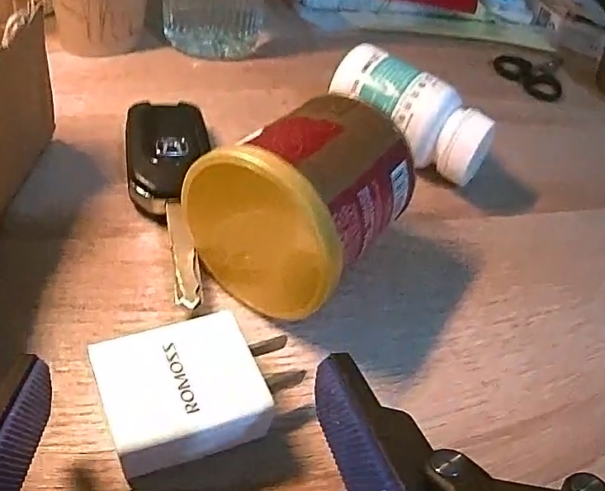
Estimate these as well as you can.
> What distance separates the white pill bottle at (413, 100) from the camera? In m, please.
0.216m, roughly.
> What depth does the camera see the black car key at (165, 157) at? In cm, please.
Roughly 18.9cm.
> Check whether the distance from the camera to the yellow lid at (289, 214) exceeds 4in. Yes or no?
yes
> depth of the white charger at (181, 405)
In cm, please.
I'd say 11.7cm.
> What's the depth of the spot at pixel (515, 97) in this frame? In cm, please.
Approximately 32.4cm.
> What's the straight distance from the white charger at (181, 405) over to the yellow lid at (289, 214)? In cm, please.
Best guess: 5.6cm.
